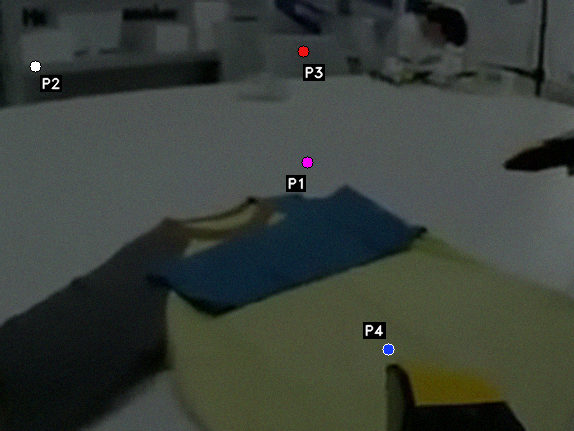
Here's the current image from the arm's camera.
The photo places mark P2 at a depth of 182.1 cm.
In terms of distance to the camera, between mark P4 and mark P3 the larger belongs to mark P3.
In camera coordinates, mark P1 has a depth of 73.7 cm.
